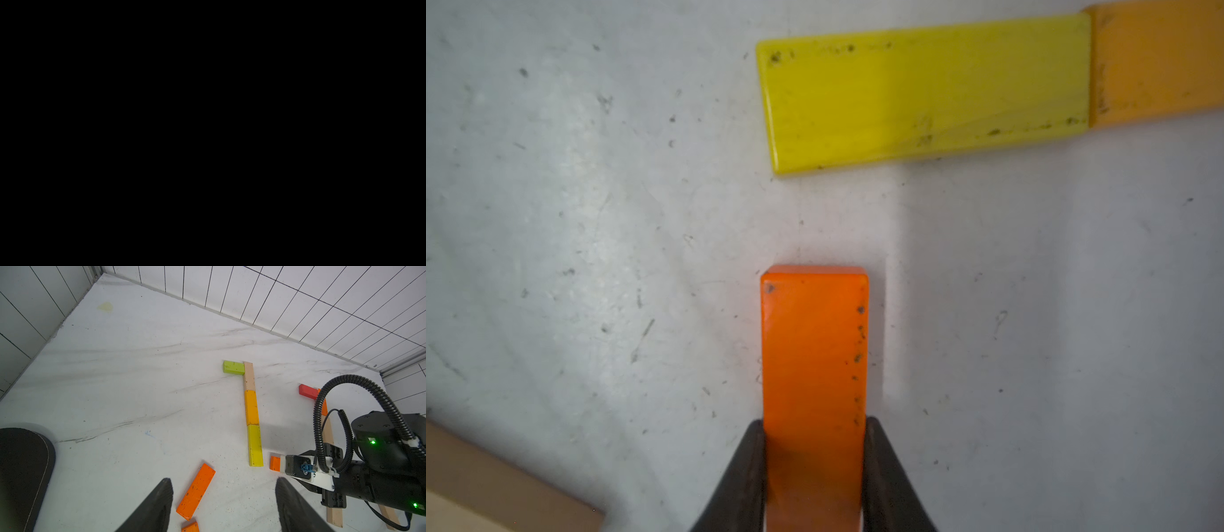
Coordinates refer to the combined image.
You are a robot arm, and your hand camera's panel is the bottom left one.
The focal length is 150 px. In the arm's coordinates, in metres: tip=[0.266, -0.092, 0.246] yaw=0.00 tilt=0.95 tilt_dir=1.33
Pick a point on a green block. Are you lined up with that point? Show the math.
Green block: at (233, 367)
Spot straight below the gripper: (183, 478)
Offset right in the picture ≈ 0.107 m
Offset up in the picture ≈ 0.258 m
Picture right, in the arm's axes = (cos(yaw), sin(yaw)) = (cos(0.00), sin(0.00)) = (1.000, 0.000)
Picture up, in the arm's axes = (-sin(yaw), cos(yaw)) = (0.000, 1.000)
Move = offset right × picture right + offset up × picture up = 0.107 × (1.000, 0.000) + 0.258 × (0.000, 1.000) = (0.107, 0.258) m
Target = tip + move = (0.266, -0.092) + (0.107, 0.258) = (0.373, 0.166) m
Length of the move = √(0.107² + 0.258²) = 0.279 m
Lined up (within 0.02 m)? 0.279 ≥ 0.02, so no
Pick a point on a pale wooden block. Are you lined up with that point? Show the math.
Pale wooden block: at (249, 376)
Spot straight below the gripper: (183, 478)
Offset right in the picture ≈ 0.153 m
Offset up in the picture ≈ 0.239 m
Picture right, in the arm's axes = (cos(yaw), sin(yaw)) = (cos(0.00), sin(0.00)) = (1.000, 0.000)
Picture up, in the arm's axes = (-sin(yaw), cos(yaw)) = (0.000, 1.000)
Move = offset right × picture right + offset up × picture up = 0.153 × (1.000, 0.000) + 0.239 × (0.000, 1.000) = (0.153, 0.239) m
Target = tip + move = (0.266, -0.092) + (0.153, 0.239) = (0.419, 0.147) m
Length of the move = √(0.153² + 0.239²) = 0.284 m
Lined up (within 0.02 m)? 0.284 ≥ 0.02, so no
